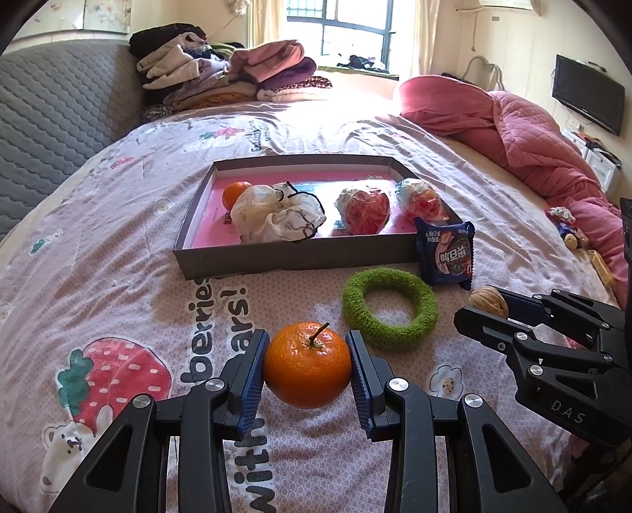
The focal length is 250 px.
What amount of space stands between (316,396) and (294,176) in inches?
13.49

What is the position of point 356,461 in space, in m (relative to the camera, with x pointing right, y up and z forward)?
(0.025, -0.120, 0.111)

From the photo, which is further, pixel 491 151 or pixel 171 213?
pixel 491 151

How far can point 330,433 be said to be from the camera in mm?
125

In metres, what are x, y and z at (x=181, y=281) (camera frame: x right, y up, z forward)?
(-0.125, -0.022, 0.210)

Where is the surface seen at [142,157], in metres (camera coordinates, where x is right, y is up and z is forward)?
(-0.401, 0.240, 0.454)

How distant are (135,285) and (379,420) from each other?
0.240 m

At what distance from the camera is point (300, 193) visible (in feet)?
0.791

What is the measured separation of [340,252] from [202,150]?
41.9 cm

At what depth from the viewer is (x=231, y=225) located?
0.902 ft

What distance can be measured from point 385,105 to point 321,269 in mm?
1137

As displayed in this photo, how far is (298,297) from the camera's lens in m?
0.204

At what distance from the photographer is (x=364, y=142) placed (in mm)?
540

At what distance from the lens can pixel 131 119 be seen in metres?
0.824

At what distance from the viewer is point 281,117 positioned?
0.668 metres

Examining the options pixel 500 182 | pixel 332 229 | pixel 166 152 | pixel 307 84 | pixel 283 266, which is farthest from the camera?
pixel 307 84

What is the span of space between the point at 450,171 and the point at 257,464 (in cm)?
58.7

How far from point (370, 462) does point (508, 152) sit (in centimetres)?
77.7

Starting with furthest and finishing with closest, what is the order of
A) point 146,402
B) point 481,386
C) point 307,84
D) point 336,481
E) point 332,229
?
point 307,84 → point 332,229 → point 481,386 → point 336,481 → point 146,402

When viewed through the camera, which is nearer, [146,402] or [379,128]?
[146,402]

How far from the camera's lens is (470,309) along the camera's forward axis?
0.131m

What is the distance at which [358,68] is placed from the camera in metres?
2.355

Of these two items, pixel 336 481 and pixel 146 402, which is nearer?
pixel 146 402
